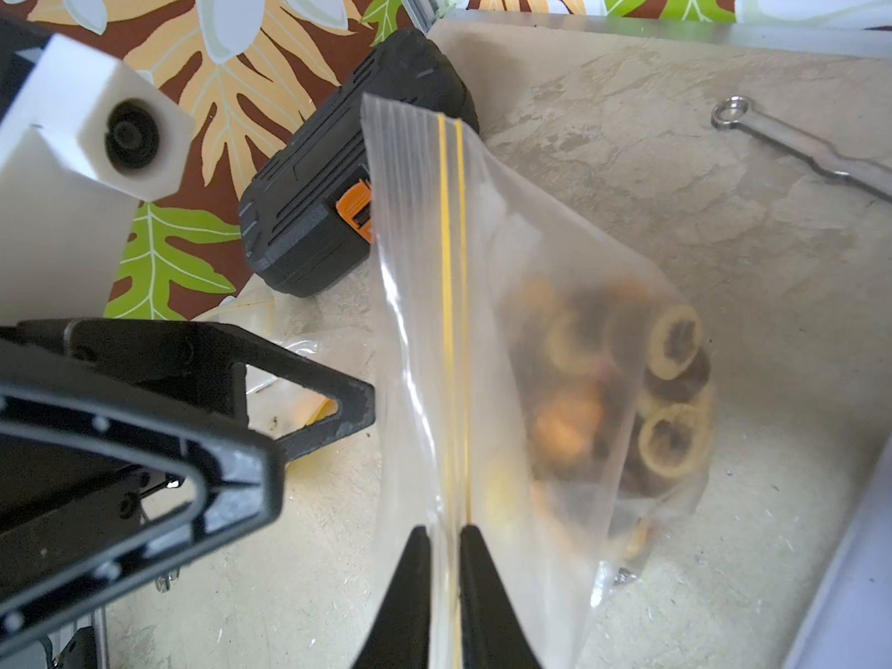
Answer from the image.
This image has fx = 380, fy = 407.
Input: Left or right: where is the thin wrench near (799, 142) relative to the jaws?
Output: right
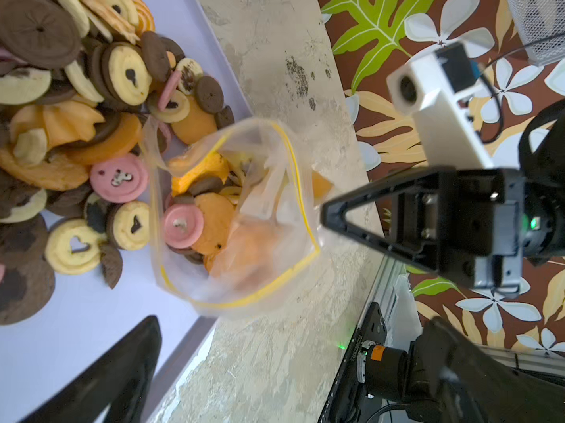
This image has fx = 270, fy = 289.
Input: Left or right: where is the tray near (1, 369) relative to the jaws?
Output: left
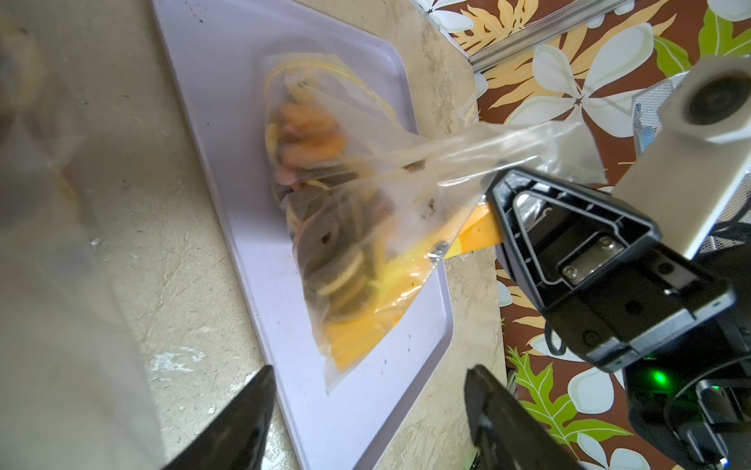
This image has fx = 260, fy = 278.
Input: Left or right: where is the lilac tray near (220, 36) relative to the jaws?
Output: left
